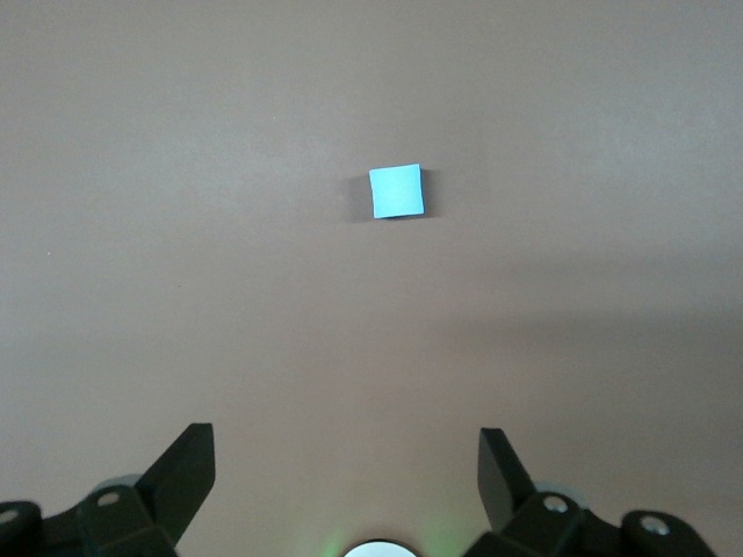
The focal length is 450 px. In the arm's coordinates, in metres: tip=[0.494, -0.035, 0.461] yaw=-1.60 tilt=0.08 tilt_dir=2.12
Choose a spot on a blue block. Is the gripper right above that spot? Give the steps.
Blue block: pixel (396, 192)
Spot straight below the gripper: (389, 284)
Error right in the picture ~ 0.011 m
Error up in the picture ~ 0.121 m
Picture right, in the arm's axes = (cos(yaw), sin(yaw)) = (cos(-1.60), sin(-1.60)) = (-0.029, -1.000)
Picture up, in the arm's axes = (-sin(yaw), cos(yaw)) = (1.000, -0.029)
Move = error right * picture right + error up * picture up = 0.011 * (-0.029, -1.000) + 0.121 * (1.000, -0.029) = (0.121, -0.015) m
Target = tip + move = (0.494, -0.035) + (0.121, -0.015) = (0.615, -0.050) m
Length of the move = sqrt(0.121**2 + (-0.015)**2) = 0.122 m
Lined up (within 0.02 m)? 0.122 >= 0.02, so no
